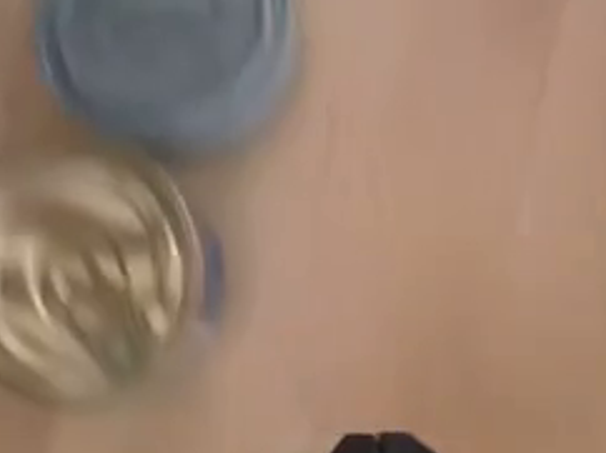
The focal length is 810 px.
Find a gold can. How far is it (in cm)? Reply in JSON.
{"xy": [78, 279], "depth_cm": 25.3}
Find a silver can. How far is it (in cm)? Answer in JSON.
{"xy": [164, 11], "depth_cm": 25.9}
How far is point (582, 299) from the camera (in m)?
0.269
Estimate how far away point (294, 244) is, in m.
0.285
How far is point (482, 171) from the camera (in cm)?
27.4
